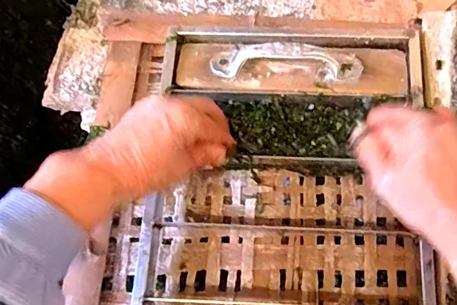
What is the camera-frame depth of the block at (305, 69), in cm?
41.3
